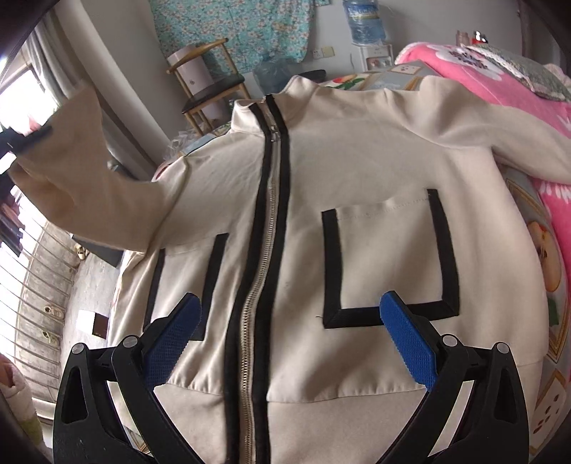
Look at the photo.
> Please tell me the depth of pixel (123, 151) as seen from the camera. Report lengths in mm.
~1084 millimetres
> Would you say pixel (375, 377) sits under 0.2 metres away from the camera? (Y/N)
Y
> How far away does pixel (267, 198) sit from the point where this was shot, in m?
~0.256 metres
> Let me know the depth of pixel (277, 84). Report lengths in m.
~1.345 metres
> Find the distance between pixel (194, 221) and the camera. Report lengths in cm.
~28.3 centimetres
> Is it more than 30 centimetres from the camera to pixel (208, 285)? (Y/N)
N
